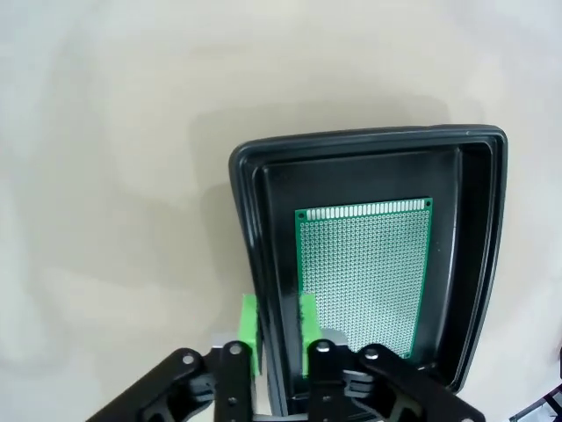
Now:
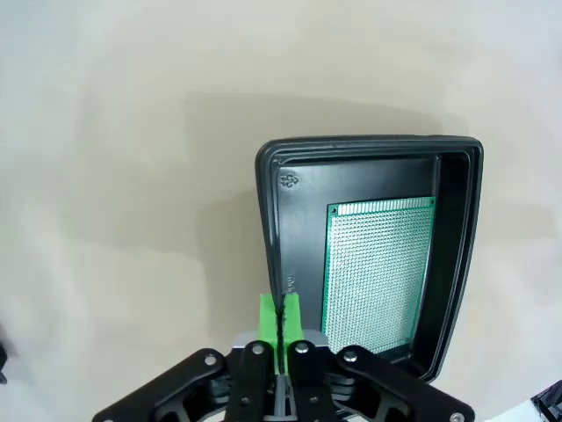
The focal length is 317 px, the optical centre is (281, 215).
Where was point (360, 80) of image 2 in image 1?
[90, 123]
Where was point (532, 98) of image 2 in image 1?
[385, 76]
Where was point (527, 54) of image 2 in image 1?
[370, 12]
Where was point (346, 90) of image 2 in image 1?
[77, 138]
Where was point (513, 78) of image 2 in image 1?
[337, 54]
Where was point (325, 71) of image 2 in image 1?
[57, 124]
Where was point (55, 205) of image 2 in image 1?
out of view
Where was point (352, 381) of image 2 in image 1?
on the gripper
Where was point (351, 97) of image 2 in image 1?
[83, 145]
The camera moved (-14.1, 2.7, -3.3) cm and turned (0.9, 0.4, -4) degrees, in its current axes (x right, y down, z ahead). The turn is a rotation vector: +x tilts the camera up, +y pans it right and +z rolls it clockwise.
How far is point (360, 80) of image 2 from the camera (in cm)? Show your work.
In image 1: (90, 123)
Lens distortion: too large to triangulate
Depth by eye: about 17.0 cm
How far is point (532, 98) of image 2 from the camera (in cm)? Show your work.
In image 1: (385, 76)
Lens distortion: too large to triangulate
Depth by eye: about 18.1 cm
